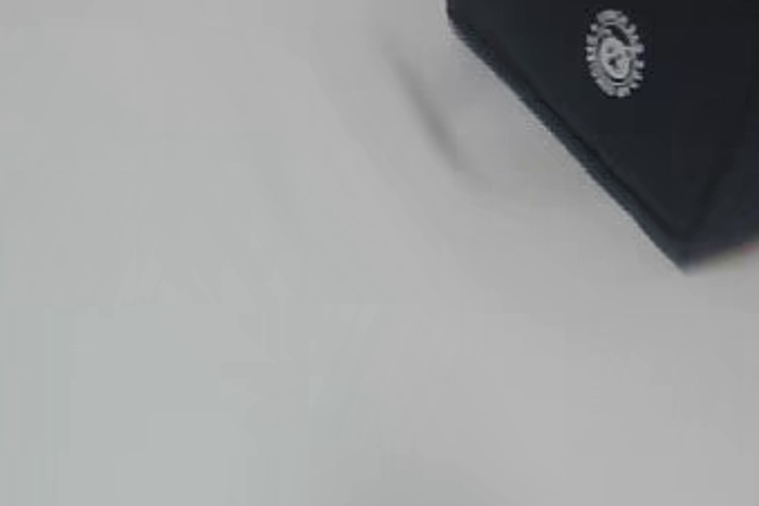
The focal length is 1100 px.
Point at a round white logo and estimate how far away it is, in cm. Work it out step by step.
Pixel: (619, 54)
Edges: (614, 10), (614, 97)
Apparent size = 97 - 10 = 87 px
Actual size ≈ 3.5 cm
Distance = focal length * actual size / apparent size = 1100 * 3.5 / 87 = 44.3 cm
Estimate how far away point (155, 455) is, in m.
0.426
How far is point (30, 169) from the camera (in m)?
0.534
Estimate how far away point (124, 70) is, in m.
0.578
